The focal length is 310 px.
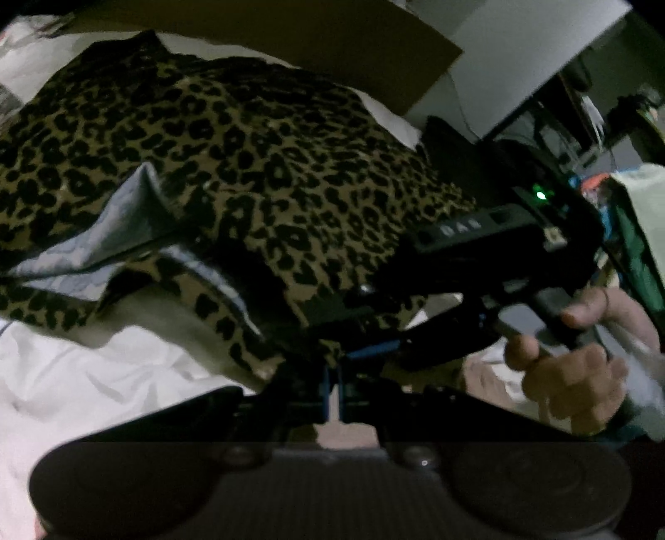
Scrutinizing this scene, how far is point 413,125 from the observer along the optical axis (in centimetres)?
55.9

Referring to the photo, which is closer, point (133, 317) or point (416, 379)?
point (133, 317)

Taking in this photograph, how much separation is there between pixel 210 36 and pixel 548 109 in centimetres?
87.6

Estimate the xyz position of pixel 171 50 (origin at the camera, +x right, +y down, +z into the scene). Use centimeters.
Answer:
(-21.6, -32.9, 28.6)

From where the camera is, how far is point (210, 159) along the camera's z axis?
0.242 metres

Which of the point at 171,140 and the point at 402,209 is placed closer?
the point at 171,140

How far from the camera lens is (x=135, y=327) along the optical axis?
16.3 cm

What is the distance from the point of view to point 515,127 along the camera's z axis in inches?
26.44

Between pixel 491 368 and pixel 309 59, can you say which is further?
pixel 309 59

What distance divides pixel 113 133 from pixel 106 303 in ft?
0.531

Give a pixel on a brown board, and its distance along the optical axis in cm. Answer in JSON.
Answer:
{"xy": [290, 33], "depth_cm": 39.9}

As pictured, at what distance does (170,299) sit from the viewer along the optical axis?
18.2 centimetres

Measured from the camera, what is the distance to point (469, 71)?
0.441 metres

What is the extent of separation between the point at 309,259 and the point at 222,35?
0.502m

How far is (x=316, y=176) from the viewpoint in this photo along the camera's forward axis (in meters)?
0.280

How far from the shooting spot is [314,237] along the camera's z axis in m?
0.238

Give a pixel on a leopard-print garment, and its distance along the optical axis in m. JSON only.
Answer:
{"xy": [258, 165], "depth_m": 0.251}

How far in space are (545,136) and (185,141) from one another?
94.1 cm

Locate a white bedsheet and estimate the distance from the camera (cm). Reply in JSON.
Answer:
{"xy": [83, 374], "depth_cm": 13.1}

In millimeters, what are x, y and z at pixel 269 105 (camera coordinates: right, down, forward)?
(-66, -208, 299)
